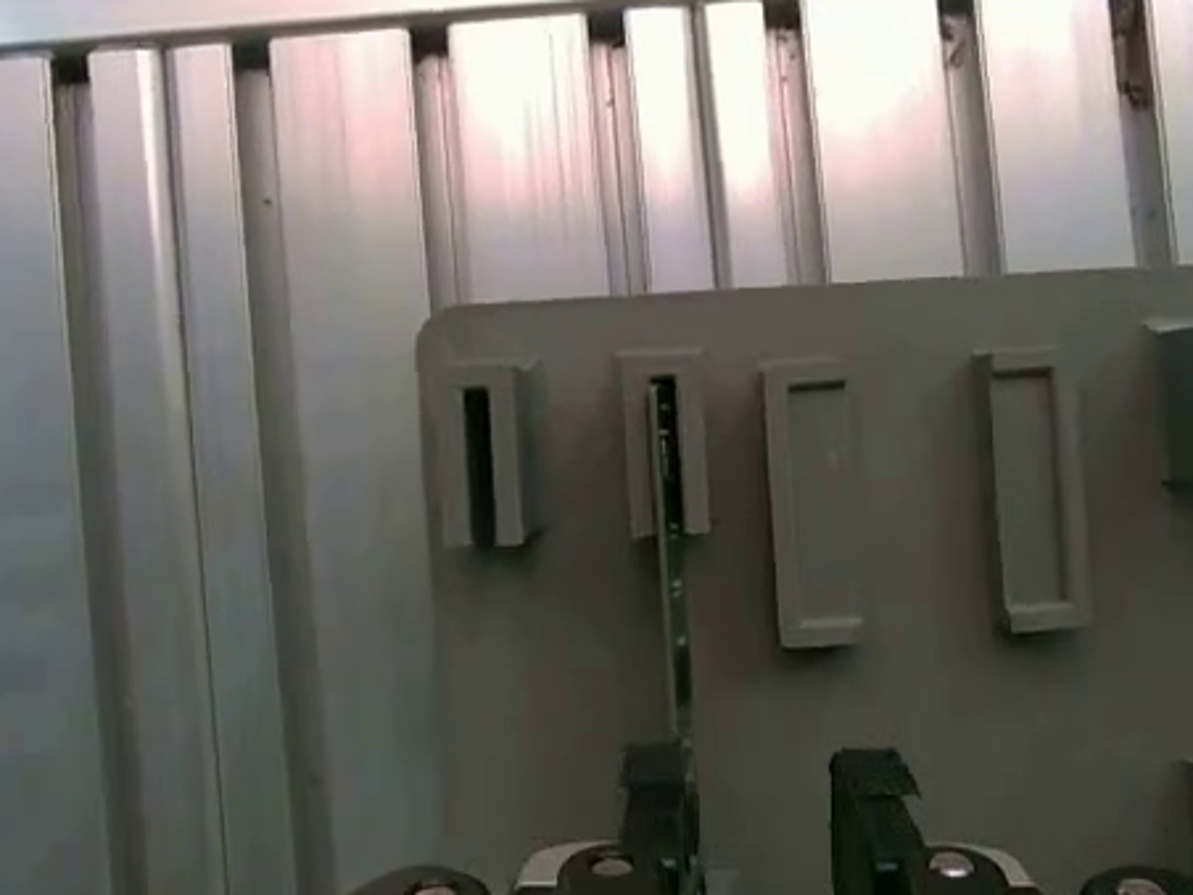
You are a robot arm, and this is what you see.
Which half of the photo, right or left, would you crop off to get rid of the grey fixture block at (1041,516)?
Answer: right
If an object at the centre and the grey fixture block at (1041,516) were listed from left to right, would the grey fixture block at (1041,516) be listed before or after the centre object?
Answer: after
